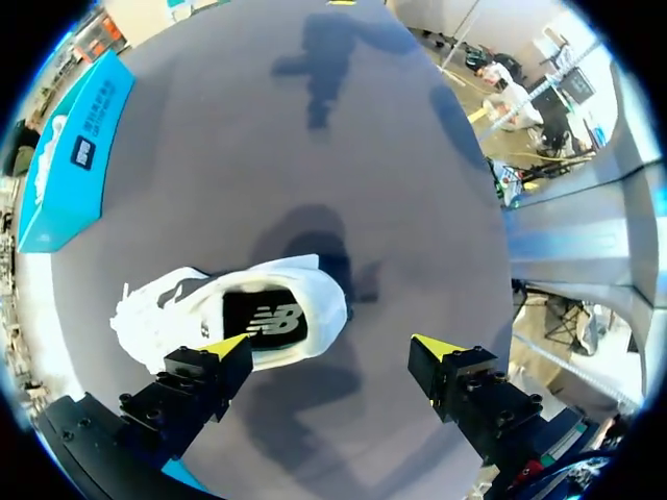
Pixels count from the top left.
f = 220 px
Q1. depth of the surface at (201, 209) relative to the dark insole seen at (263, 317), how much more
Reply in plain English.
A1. About 3.4 centimeters further away.

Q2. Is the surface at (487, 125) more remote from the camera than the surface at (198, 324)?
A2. Yep

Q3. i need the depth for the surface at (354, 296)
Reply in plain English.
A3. 24.0 centimeters or so.

